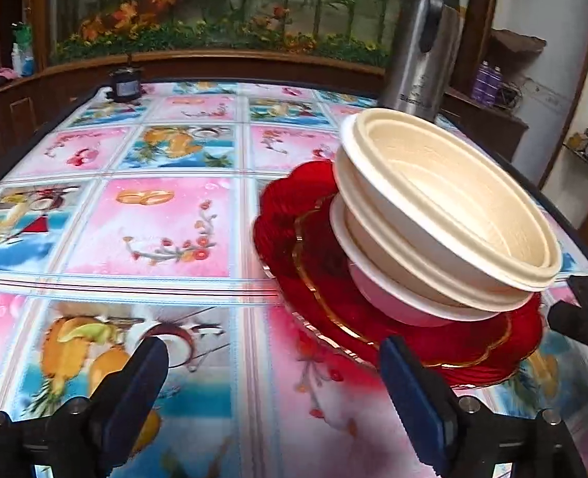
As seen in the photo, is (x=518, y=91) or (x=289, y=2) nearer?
(x=289, y=2)

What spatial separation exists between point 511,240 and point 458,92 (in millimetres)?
1576

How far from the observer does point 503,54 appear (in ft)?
3.984

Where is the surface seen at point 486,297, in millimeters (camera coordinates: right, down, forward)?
(87, 25, 122)

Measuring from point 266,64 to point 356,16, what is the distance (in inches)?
19.53

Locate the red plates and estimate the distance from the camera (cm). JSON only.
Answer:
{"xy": [319, 245], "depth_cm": 21.2}

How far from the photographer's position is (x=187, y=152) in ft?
1.104

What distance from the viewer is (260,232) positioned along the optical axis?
0.589ft

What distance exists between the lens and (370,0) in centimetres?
111.9

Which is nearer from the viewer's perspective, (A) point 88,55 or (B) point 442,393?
(B) point 442,393

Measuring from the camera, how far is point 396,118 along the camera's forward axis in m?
0.196

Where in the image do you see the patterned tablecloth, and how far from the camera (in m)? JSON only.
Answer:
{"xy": [164, 229], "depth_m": 0.233}

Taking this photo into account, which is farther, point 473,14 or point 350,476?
point 473,14

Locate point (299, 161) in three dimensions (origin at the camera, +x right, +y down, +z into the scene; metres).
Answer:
(0.007, -0.087, 0.351)

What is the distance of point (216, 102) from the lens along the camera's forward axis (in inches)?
19.51

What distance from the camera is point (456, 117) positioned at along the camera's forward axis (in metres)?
1.342

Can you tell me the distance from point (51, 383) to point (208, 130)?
0.349 m

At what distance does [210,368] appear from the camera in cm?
15.5

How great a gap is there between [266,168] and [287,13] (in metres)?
1.188
